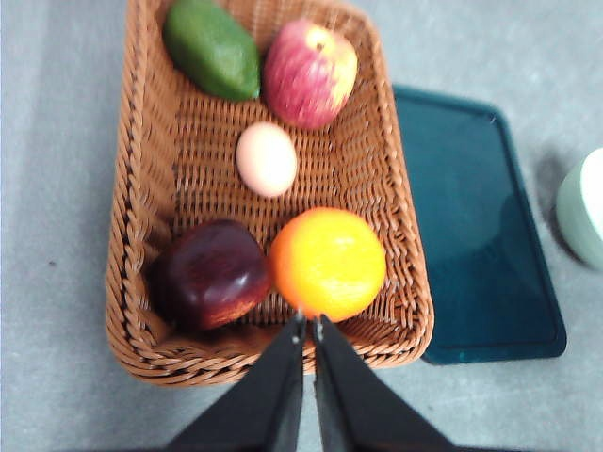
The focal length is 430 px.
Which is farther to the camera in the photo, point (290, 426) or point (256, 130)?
point (256, 130)

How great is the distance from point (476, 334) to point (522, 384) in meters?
0.06

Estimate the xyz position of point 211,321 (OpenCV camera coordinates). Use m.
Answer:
(-0.057, 0.053, 0.238)

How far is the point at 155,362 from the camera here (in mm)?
210

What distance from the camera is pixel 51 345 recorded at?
254mm

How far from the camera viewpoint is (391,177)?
31.9 centimetres

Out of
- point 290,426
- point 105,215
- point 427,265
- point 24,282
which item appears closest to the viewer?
point 290,426

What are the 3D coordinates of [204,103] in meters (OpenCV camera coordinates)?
(-0.086, -0.096, 0.338)

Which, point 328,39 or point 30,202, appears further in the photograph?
point 328,39

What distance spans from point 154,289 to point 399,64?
13.72 inches

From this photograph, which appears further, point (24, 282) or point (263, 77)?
point (263, 77)

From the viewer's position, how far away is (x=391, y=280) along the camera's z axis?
304 millimetres

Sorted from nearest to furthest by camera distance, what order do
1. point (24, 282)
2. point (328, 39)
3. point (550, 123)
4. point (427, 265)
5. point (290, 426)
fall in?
point (290, 426)
point (24, 282)
point (328, 39)
point (427, 265)
point (550, 123)

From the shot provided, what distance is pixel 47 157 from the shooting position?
29.1 centimetres

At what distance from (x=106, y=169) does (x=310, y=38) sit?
6.82 inches

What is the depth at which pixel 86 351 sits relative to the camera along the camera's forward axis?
0.26 m

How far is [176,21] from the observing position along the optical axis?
30.2cm

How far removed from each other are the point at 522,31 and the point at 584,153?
7.26 inches

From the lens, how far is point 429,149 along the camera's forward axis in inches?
16.72

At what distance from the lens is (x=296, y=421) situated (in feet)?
0.33

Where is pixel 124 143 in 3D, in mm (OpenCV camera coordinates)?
(-109, -47, 248)

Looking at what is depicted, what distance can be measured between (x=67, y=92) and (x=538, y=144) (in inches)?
18.73

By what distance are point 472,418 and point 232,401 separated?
0.32 meters
